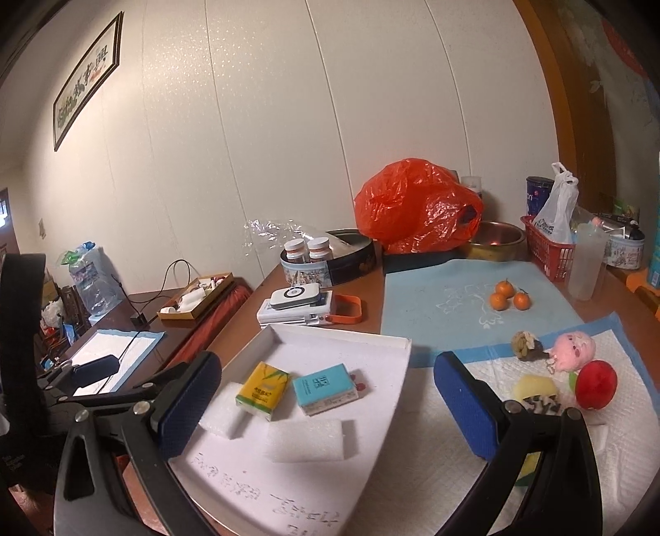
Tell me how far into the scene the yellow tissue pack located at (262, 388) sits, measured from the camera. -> I'd say 0.307 meters.
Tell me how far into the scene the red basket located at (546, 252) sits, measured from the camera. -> I'd say 0.409 meters.
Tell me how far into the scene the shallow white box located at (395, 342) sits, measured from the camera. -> I'd say 0.342 meters.
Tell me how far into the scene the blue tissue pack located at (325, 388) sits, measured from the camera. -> I'd say 0.299 meters.
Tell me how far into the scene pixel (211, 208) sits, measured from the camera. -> I'd say 0.887 meters.
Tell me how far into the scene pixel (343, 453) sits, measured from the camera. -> I'd say 0.227 meters.
